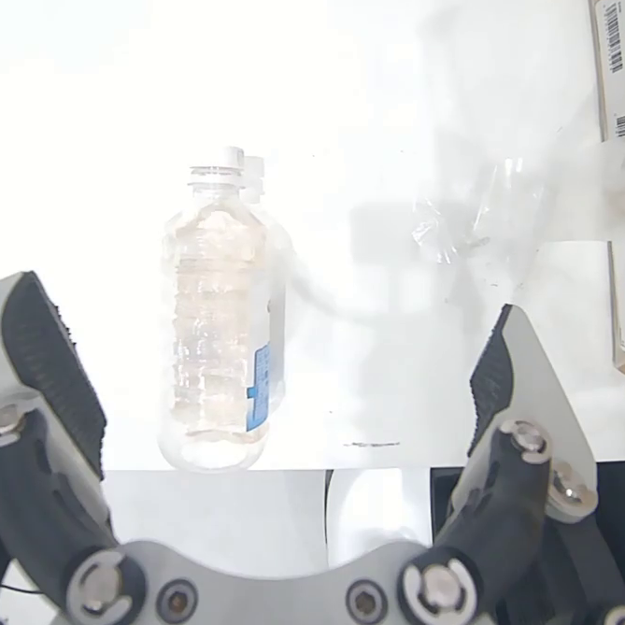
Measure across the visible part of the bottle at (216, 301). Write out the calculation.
Physical span ≈ 17.3 cm
Edges: (214, 470), (218, 151)
Span in the image = √((218 − 214)² + (470 − 151)²) = 319 px
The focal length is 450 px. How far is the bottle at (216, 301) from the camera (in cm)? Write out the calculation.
Distance = focal length × physical span ÷ span in the image = 450 × 17.3 ÷ 319 = 24.4 cm
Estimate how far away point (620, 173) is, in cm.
23.9
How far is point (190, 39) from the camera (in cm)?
26.5
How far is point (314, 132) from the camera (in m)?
0.268
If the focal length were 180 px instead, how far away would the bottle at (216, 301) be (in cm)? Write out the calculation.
Distance = focal length × physical span ÷ span in the image = 180 × 17.3 ÷ 319 = 9.8 cm
